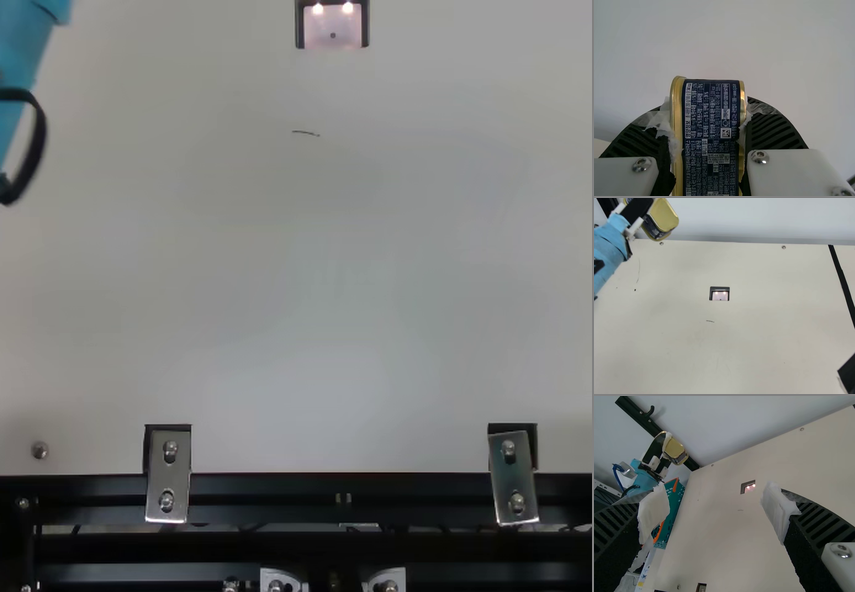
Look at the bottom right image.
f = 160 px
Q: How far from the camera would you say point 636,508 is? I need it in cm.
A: 8.7 cm.
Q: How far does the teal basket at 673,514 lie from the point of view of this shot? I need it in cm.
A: 77.8 cm.
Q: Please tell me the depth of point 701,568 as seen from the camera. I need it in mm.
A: 537 mm.
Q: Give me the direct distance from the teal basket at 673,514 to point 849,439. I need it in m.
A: 0.742 m.
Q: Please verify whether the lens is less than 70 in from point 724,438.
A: Yes.
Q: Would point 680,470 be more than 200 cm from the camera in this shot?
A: No.
